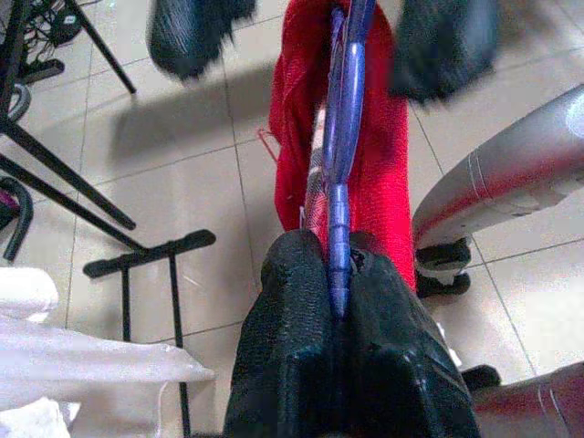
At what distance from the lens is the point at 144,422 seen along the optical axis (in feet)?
2.507

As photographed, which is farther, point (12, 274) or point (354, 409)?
point (12, 274)

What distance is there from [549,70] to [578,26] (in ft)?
0.570

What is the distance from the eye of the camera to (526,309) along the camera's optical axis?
80.9cm

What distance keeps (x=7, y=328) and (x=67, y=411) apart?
120 mm

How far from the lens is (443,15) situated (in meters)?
0.071

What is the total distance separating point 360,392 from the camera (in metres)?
0.060

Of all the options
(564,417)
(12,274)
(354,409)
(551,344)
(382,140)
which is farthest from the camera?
(551,344)

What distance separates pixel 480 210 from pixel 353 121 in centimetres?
40.9

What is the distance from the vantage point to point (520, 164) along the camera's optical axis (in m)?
0.368

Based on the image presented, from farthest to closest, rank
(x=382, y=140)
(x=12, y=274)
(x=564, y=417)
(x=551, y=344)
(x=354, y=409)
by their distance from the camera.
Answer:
(x=551, y=344) → (x=12, y=274) → (x=564, y=417) → (x=382, y=140) → (x=354, y=409)

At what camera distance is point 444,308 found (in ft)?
2.773

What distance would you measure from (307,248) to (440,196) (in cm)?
45.4

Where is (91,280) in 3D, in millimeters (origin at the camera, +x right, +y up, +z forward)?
(-558, -165, 1013)

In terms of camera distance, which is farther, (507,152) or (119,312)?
(119,312)

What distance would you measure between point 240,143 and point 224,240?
30.5 cm

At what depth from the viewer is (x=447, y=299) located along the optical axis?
0.851 meters

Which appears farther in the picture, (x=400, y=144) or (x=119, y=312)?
(x=119, y=312)

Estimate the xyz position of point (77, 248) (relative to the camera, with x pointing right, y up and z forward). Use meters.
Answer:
(-0.629, -0.080, 1.063)

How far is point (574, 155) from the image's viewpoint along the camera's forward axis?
0.329m

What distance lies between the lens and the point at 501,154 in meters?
0.383

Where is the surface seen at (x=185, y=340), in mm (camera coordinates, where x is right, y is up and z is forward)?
(-265, -294, 902)

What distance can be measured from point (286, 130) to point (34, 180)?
674mm
